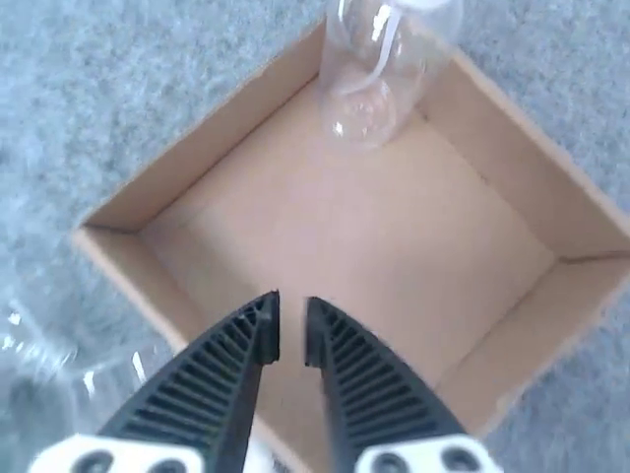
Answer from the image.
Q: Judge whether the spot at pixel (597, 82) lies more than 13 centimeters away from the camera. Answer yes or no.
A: Yes.
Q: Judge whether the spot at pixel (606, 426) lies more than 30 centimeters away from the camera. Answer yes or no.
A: No.
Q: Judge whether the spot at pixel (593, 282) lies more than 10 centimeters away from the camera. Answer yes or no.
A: Yes.
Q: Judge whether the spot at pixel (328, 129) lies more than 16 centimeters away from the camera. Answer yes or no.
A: Yes.
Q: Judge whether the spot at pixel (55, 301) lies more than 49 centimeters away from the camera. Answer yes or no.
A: No.
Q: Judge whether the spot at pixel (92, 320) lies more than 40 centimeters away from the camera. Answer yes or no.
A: No.
